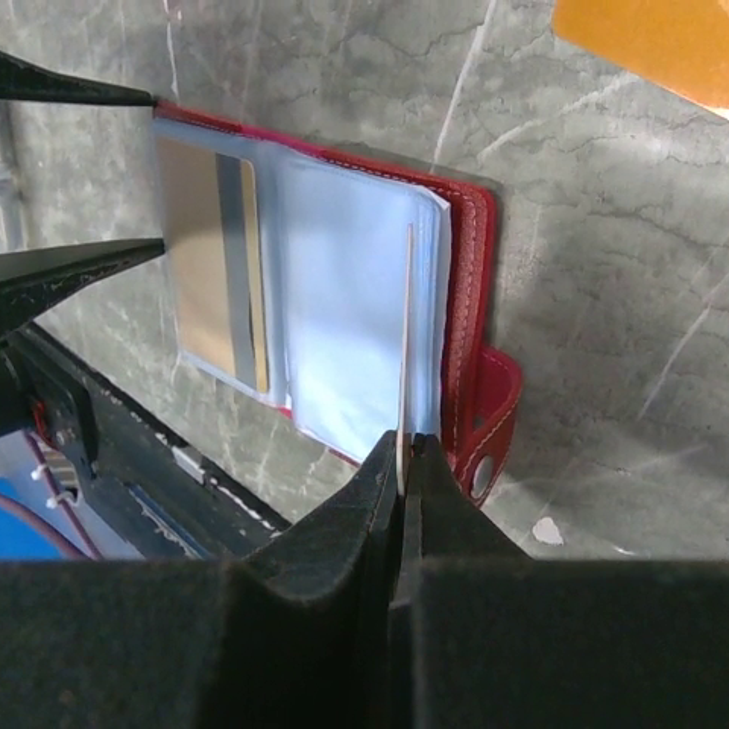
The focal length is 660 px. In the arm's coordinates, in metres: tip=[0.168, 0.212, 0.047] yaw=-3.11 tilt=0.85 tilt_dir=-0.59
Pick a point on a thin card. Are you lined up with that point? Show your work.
Thin card: at (406, 350)
Where the gripper would land, going straight down: (504, 393)
Error right in the picture ≈ -0.028 m
Error up in the picture ≈ 0.007 m
Picture right, in the arm's axes = (cos(yaw), sin(yaw)) = (cos(-3.11), sin(-3.11)) = (-1.000, -0.032)
Picture up, in the arm's axes = (-sin(yaw), cos(yaw)) = (0.032, -1.000)
Move = error right × picture right + error up × picture up = -0.028 × (-1.000, -0.032) + 0.007 × (0.032, -1.000) = (0.028, -0.006) m
New position = tip + move = (0.168, 0.212) + (0.028, -0.006) = (0.196, 0.206) m
Distance to move = √(0.028² + (-0.006)²) = 0.029 m
Lined up (within 0.02 m)? 0.029 ≥ 0.02, so no
